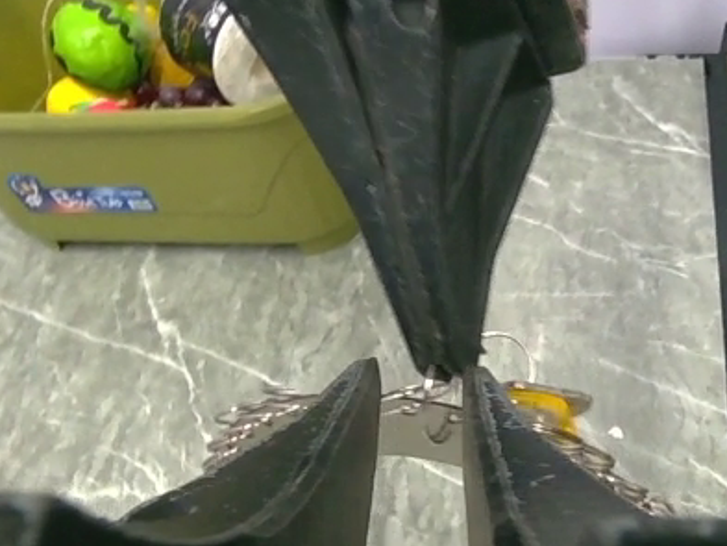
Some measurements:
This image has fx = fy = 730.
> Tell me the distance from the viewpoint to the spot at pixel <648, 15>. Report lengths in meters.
approximately 0.73m
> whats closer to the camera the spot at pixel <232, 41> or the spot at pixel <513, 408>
the spot at pixel <513, 408>
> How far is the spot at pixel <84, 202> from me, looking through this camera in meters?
approximately 0.61m
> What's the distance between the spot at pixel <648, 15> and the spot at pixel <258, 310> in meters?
approximately 0.50m
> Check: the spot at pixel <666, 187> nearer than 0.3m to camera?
no
